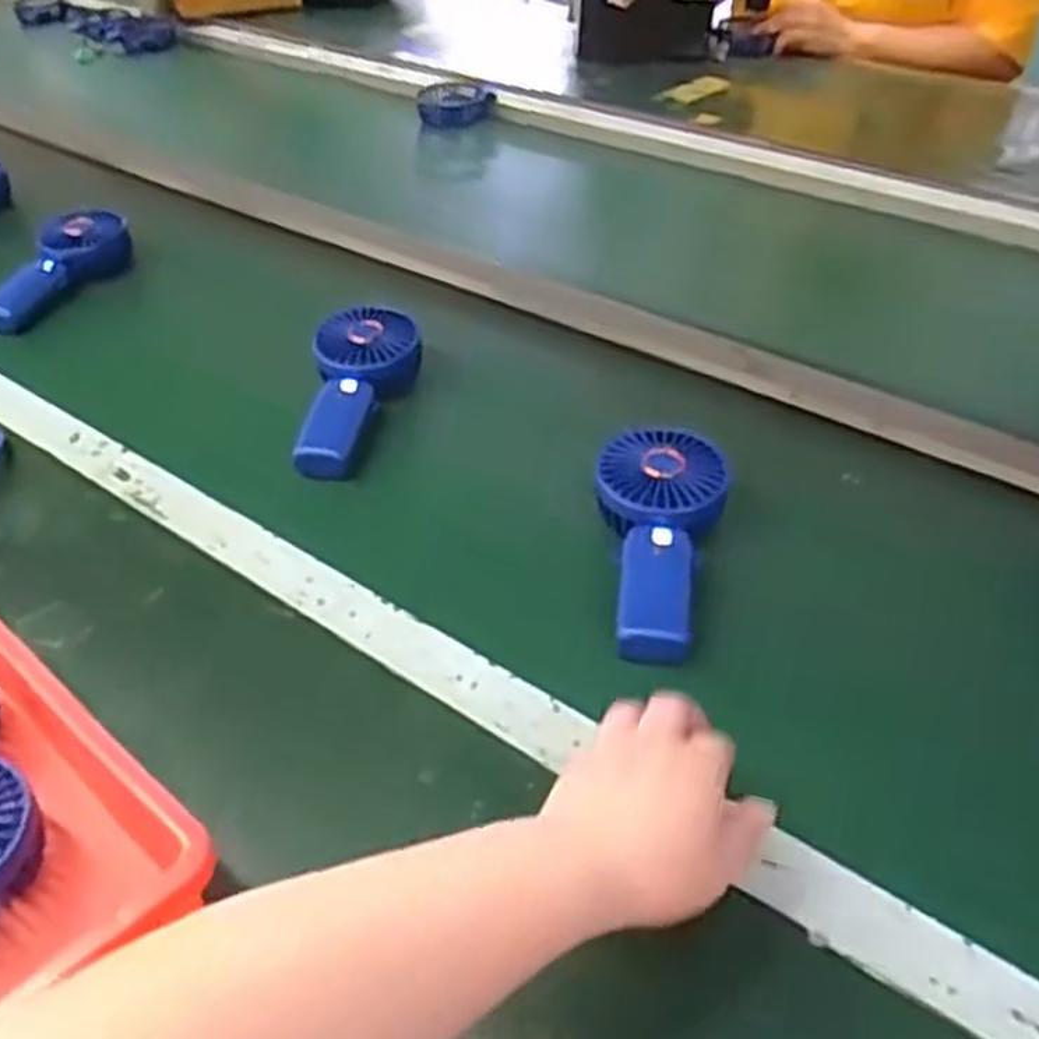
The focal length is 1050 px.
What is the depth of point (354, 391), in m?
0.80
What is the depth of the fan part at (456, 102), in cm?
138.8
